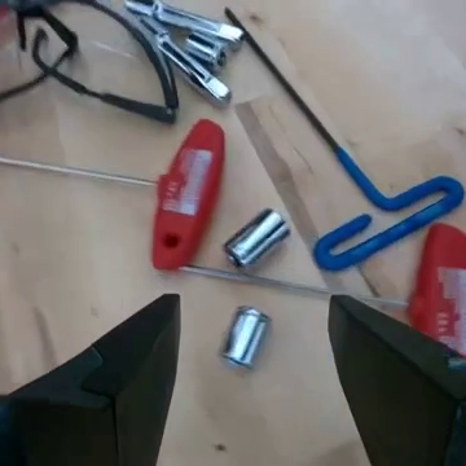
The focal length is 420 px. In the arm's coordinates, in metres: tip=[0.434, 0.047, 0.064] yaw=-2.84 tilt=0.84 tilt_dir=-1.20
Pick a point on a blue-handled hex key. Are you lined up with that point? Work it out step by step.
Blue-handled hex key: at (440, 185)
Going straight down, the gripper lands at: (256, 350)
Offset right in the picture ≈ 0.090 m
Offset up in the picture ≈ 0.077 m
Picture right, in the arm's axes = (cos(yaw), sin(yaw)) = (cos(-2.84), sin(-2.84)) = (-0.955, -0.297)
Picture up, in the arm's axes = (-sin(yaw), cos(yaw)) = (0.297, -0.955)
Move = offset right × picture right + offset up × picture up = 0.090 × (-0.955, -0.297) + 0.077 × (0.297, -0.955) = (-0.063, -0.100) m
Target = tip + move = (0.434, 0.047) + (-0.063, -0.100) = (0.371, -0.053) m
Distance to move = √((-0.063)² + (-0.100)²) = 0.118 m
Lined up (within 0.02 m)? 0.118 ≥ 0.02, so no
